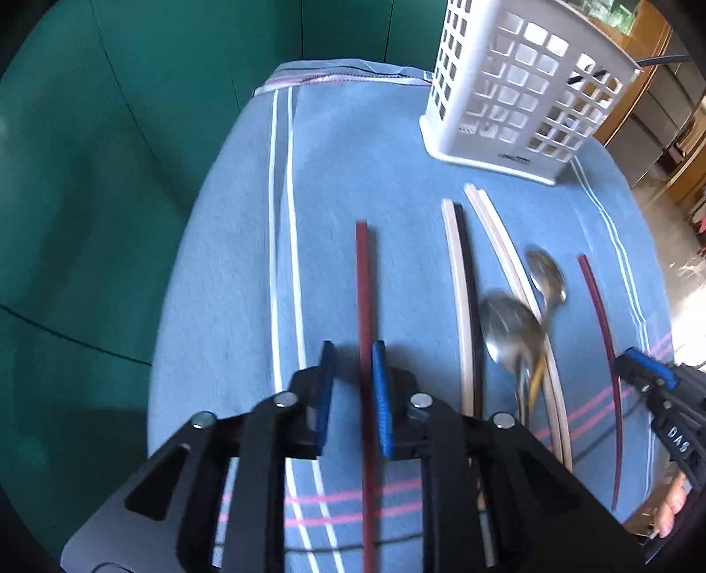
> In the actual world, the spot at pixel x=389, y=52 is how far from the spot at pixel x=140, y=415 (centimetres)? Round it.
About 170cm.
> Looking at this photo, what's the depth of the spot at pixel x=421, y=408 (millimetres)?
About 73mm.
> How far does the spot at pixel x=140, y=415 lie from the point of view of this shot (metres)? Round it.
About 0.41m.
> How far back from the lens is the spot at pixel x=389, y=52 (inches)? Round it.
About 39in.
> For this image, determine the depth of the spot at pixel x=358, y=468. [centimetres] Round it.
About 11cm.
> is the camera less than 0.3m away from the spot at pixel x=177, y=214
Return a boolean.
False
